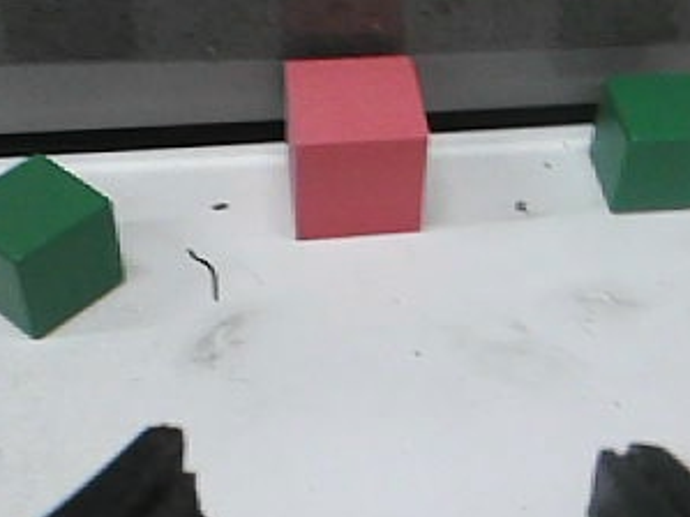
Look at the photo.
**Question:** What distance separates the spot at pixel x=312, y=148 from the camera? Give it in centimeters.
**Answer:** around 48.3 centimetres

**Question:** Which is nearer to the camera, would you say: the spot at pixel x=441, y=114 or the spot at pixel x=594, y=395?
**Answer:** the spot at pixel x=594, y=395

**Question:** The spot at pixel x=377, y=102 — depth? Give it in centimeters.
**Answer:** around 50.1 centimetres

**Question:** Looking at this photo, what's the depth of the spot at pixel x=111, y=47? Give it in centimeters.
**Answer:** around 52.3 centimetres

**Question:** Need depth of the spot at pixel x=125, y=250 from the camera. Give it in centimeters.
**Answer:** around 51.9 centimetres

